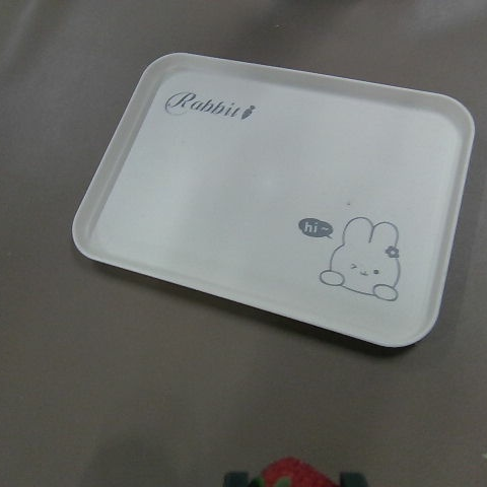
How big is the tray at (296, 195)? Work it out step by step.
Actual span ≈ 30.9 cm
Opposite edges: (114, 132), (453, 232)
Span in the image = √((453 − 114)² + (232 − 132)²) = 353 px
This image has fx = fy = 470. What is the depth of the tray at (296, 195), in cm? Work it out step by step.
Depth = focal length × actual span ÷ span in the image = 470 × 30.9 ÷ 353 = 41.1 cm
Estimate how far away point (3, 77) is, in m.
0.50
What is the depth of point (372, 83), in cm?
41.5
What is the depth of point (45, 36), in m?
0.52
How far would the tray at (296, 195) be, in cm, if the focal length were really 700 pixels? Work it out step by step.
Depth = focal length × actual span ÷ span in the image = 700 × 30.9 ÷ 353 = 61.3 cm
